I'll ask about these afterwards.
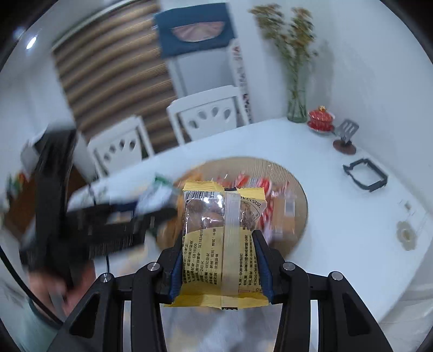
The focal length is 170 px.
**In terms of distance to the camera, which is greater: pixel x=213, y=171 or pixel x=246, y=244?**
pixel x=213, y=171

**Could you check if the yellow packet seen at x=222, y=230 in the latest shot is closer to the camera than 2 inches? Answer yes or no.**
no

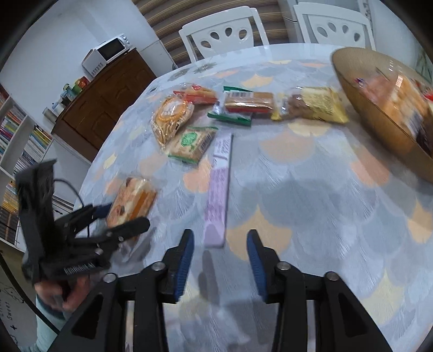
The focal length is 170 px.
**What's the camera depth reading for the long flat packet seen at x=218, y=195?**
roughly 6.8 inches

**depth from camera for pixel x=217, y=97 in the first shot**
roughly 28.8 inches

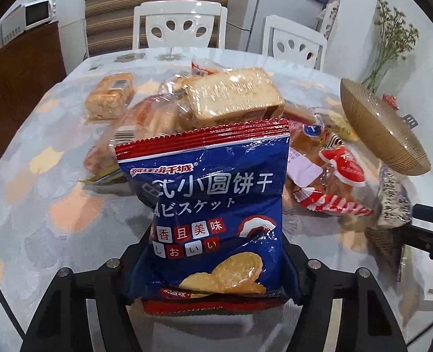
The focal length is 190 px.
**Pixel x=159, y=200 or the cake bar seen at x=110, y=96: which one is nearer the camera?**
pixel x=159, y=200

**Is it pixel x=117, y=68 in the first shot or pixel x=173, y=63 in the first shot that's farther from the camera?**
pixel x=117, y=68 in the first shot

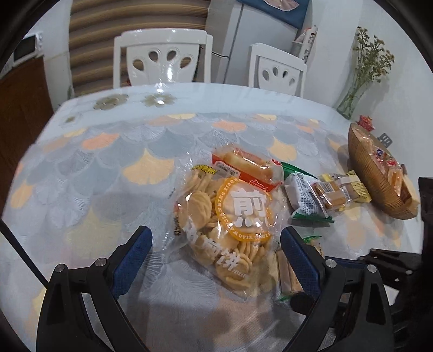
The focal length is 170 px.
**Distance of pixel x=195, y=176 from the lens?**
roughly 5.1 inches

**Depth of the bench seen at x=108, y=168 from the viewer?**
roughly 6.3 inches

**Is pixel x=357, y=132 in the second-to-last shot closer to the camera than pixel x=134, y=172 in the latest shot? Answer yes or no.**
no

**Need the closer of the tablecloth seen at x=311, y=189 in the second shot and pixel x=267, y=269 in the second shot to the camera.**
pixel x=267, y=269 in the second shot

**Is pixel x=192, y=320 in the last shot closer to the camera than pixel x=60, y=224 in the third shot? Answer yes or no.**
yes

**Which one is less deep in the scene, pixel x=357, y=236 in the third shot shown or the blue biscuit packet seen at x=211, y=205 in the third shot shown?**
the blue biscuit packet seen at x=211, y=205 in the third shot shown

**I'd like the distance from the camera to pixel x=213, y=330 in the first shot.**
roughly 7.5 inches

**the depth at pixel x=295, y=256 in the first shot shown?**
roughly 10.1 inches

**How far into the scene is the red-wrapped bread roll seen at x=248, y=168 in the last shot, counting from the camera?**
roughly 5.5 inches

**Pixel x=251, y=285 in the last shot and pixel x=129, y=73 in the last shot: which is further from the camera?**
pixel x=129, y=73 in the last shot

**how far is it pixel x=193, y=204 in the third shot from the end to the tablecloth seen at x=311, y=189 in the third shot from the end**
roughly 4.8 inches

